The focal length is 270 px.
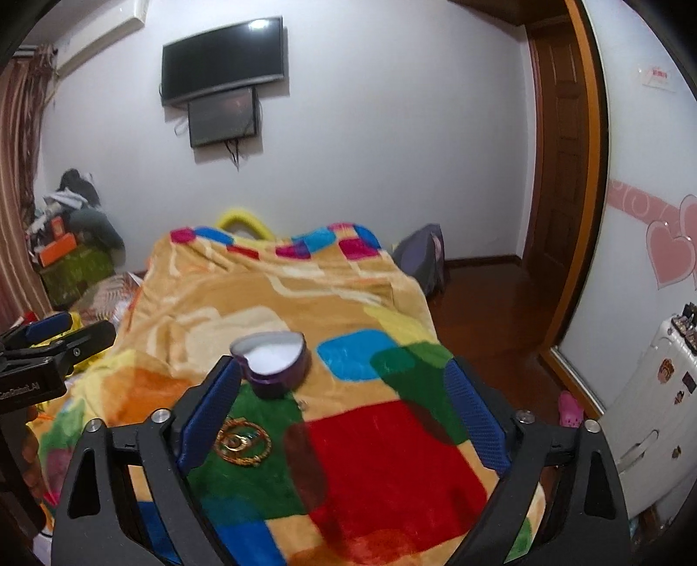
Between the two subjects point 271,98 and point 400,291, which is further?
point 271,98

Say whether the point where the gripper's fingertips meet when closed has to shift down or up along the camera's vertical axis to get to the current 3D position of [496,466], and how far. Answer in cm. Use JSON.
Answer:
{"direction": "down", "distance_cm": 2.1}

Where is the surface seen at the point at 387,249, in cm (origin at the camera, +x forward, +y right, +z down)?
(172.5, 31.3, -25.1)

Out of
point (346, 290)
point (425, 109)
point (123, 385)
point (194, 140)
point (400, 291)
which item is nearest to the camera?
point (123, 385)

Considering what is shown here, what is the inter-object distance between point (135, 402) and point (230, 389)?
0.797ft

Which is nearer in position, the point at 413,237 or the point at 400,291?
the point at 400,291

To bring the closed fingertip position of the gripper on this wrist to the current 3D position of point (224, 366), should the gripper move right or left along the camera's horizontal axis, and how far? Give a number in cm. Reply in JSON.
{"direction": "left", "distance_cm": 4.9}

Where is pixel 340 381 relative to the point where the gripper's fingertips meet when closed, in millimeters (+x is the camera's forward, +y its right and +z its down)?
(176, 0, 74)

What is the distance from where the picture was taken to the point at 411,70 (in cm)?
116.9

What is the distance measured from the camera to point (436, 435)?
0.225 metres

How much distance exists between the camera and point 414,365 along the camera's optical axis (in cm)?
33.0

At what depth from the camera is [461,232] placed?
1740 mm

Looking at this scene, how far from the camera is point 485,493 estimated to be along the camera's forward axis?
0.517 ft

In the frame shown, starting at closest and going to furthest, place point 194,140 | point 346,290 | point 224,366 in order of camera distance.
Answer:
point 224,366
point 346,290
point 194,140

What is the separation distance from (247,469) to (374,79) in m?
1.709

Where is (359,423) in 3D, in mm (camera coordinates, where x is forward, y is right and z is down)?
(242, 20, 134)

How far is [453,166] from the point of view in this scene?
1.499m

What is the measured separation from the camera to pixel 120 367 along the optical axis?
27.0 centimetres

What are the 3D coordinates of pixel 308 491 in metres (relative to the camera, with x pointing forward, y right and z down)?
(0.181, -0.026, 0.174)

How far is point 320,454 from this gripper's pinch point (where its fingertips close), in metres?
0.147

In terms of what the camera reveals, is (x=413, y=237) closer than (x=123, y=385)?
No

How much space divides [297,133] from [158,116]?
0.896 meters

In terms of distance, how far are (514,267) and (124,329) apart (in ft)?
7.960

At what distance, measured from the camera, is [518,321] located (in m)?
1.293

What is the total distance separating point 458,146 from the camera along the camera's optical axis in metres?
1.431

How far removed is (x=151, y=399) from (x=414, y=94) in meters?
1.764

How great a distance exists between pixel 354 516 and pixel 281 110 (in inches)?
63.66
